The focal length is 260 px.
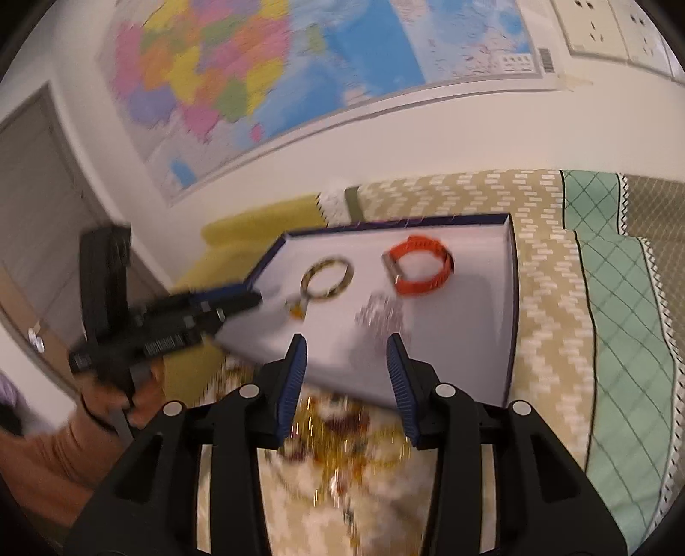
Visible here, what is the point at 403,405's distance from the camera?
83 millimetres

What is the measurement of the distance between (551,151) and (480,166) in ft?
0.317

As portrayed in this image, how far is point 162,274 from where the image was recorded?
1286mm

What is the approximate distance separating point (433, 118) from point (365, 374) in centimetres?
28.3

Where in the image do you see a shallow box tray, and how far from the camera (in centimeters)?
(511, 300), 16.8 centimeters

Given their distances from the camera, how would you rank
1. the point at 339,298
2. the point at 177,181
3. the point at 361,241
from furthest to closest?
the point at 177,181
the point at 361,241
the point at 339,298

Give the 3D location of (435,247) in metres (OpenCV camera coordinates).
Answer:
(0.088, -0.027, 0.245)

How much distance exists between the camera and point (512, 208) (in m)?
0.260

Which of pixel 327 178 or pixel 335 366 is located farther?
pixel 327 178

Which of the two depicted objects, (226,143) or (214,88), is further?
(226,143)

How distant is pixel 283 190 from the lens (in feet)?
1.467

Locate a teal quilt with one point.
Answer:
[620,300]

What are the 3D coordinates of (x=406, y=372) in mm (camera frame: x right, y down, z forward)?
(22, 35, 88)

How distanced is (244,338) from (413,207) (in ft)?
0.879

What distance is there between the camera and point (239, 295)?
204mm

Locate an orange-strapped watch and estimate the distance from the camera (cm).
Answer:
(421, 267), 25.0 cm

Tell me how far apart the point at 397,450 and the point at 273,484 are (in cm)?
10.2

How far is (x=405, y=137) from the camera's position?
0.957 feet

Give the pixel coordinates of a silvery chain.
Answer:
(378, 316)

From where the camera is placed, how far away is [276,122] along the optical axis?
1.133ft

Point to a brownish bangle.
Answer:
(328,278)

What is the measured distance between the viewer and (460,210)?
0.299 meters
